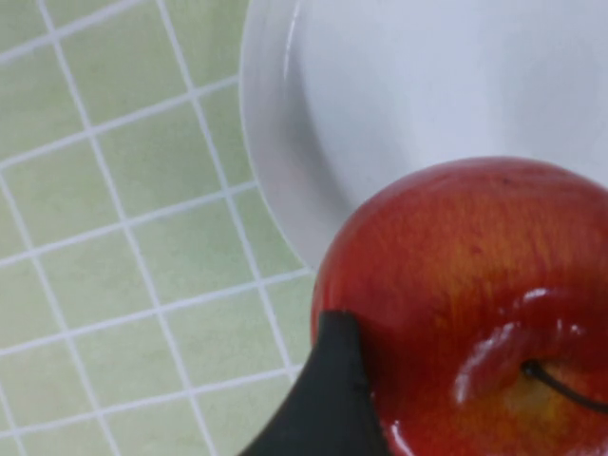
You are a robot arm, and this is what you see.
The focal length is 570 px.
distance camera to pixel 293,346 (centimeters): 24
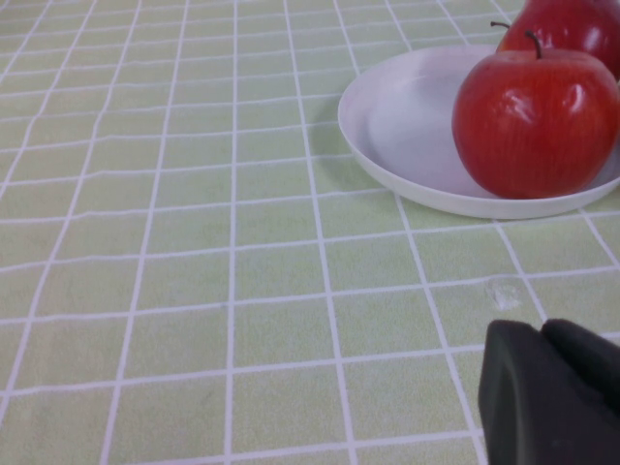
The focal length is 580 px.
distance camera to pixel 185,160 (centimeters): 38
